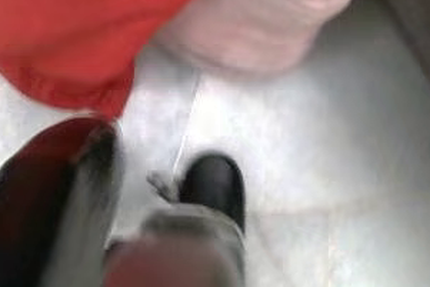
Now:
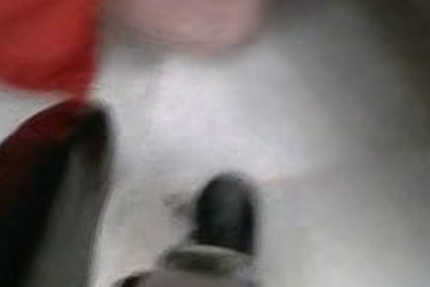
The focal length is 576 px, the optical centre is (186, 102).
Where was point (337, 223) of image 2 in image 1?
[369, 256]
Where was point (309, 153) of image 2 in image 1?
[344, 184]
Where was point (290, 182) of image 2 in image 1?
[324, 212]
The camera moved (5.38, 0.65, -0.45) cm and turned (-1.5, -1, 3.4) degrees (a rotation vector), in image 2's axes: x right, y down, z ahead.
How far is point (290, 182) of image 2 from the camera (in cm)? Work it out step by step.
In image 1: (324, 212)
Lens distortion: small
Without the rotation = (324, 212) rotated by (1.5, 1, -3.4) degrees = (340, 188)
Parallax in x = 340 - 290 = 50 px
Pixels from centre = 340 - 186 = 154 px
Depth = (focal length * move right - pixels from centre * move ahead) / parallax = (576 * 5.38 - 154 * (-0.45)) / 50 = (3098.88 - (-69.3)) / 50 = 3168.18 / 50 = 63.4 cm
